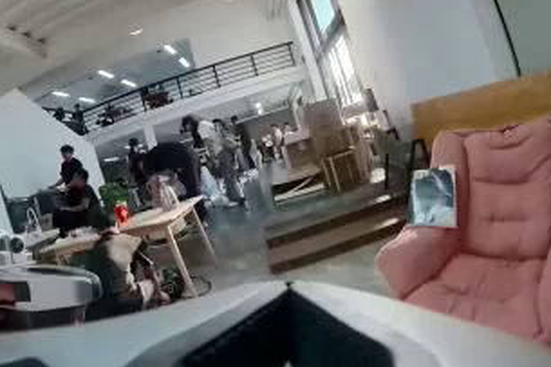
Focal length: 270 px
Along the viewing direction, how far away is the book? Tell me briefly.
932 mm from the camera.
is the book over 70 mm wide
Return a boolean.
true
